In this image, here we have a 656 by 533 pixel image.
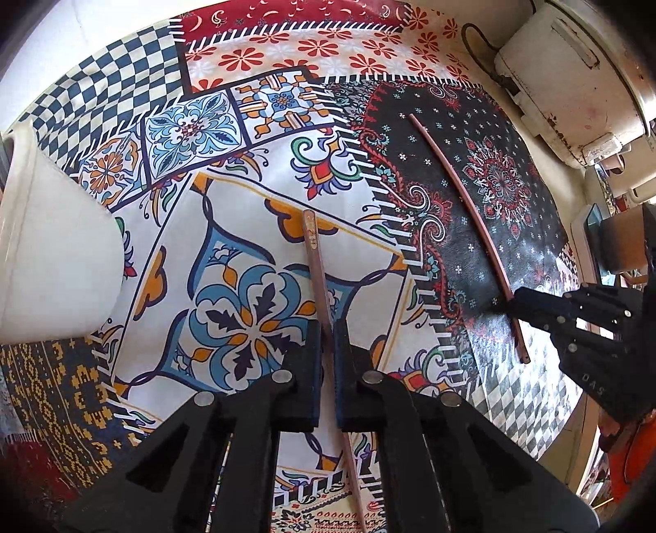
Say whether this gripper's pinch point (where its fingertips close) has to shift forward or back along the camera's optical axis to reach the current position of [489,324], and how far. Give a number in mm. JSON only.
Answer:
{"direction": "forward", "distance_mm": 27}

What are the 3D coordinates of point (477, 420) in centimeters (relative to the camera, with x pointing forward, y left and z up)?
(4.9, -4.0, -4.2)

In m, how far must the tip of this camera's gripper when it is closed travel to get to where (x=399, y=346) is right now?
0.044

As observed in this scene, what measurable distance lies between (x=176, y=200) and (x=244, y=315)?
78 millimetres

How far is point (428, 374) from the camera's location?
13.9cm

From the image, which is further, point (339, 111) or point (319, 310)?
point (339, 111)

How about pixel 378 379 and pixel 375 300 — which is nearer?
pixel 378 379

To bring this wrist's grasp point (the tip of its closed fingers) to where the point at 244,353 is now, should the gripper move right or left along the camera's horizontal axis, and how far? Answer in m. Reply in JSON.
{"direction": "left", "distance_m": 0.043}

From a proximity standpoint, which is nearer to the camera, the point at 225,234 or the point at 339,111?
the point at 225,234

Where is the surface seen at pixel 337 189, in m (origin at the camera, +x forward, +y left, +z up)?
(0.148, -0.005, 0.045)

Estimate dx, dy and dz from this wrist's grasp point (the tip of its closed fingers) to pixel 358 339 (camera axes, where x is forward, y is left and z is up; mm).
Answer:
(3, -17, -7)

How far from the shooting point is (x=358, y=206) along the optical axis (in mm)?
149

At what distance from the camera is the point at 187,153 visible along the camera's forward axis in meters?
0.129

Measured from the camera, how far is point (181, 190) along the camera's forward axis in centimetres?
12.6

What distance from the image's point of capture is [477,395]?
145mm

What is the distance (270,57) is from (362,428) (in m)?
0.256

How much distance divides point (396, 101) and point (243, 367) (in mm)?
227

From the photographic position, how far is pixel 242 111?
0.143m

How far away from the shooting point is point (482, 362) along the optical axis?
5.91 inches

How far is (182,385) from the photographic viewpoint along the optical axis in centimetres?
10.7

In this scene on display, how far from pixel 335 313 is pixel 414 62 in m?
0.277

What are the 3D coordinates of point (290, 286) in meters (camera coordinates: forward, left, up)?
(0.131, 0.020, -0.012)

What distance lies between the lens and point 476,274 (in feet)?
0.530

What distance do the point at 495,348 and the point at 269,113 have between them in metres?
0.239

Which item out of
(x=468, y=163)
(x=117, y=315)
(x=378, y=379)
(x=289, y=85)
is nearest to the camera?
(x=378, y=379)

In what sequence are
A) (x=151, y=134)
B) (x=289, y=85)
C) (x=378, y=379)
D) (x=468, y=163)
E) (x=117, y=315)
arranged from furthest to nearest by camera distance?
(x=468, y=163) > (x=289, y=85) > (x=151, y=134) > (x=117, y=315) > (x=378, y=379)

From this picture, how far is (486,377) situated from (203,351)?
0.631 feet
